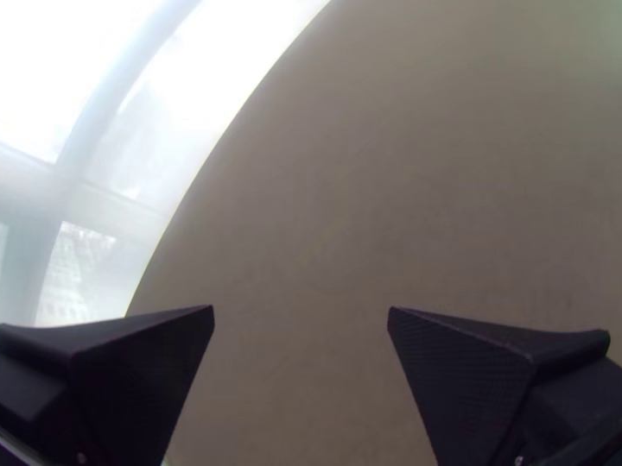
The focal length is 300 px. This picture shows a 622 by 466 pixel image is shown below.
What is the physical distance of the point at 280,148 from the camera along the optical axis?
14.60 inches

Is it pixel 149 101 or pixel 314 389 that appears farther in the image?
pixel 149 101

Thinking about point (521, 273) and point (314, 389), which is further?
point (314, 389)

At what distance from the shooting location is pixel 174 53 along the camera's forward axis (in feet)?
1.419

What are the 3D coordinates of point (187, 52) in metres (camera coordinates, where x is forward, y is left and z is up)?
(0.449, 0.226, 0.341)

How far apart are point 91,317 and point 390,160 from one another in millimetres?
688

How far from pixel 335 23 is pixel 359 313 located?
446 mm

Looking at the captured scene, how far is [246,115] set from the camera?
430 millimetres

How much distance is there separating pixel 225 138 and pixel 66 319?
54.2cm

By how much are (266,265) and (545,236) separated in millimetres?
282

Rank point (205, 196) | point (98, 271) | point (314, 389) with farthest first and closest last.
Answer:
1. point (98, 271)
2. point (205, 196)
3. point (314, 389)

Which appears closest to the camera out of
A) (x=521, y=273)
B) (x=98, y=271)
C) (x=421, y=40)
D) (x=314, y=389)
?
(x=521, y=273)

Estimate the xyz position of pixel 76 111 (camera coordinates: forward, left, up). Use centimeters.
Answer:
(35.9, 39.5, 21.1)

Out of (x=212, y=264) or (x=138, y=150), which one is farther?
(x=138, y=150)

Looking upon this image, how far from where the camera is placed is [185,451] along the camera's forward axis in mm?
299

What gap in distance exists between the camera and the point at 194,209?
0.422 meters

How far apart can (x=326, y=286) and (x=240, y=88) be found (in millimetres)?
474

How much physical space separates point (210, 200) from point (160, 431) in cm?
37.6

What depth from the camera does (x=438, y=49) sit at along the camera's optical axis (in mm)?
299

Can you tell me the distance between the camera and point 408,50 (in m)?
0.321

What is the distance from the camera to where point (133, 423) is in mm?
52

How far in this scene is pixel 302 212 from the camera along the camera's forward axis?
1.060 ft

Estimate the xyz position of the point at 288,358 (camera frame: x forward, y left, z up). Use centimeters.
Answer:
(27.8, 2.1, -12.5)
